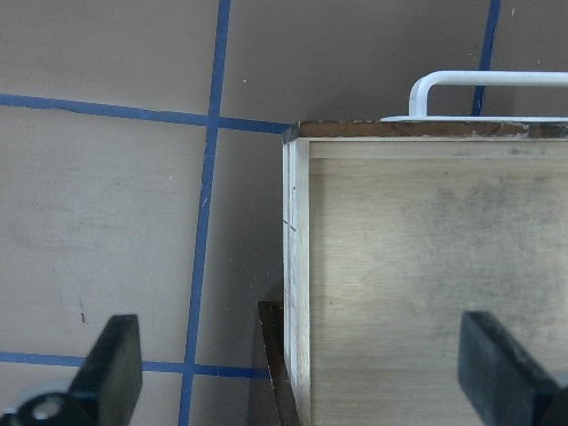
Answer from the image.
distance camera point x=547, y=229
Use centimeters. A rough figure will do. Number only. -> 40
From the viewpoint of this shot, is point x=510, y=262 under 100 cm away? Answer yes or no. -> Yes.
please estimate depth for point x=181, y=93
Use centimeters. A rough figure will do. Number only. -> 46
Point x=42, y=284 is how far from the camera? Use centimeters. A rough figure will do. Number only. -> 48
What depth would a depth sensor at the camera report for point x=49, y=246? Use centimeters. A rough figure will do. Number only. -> 48
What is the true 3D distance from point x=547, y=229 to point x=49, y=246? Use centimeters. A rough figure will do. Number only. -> 41
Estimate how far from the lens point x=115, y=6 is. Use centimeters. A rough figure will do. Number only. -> 44
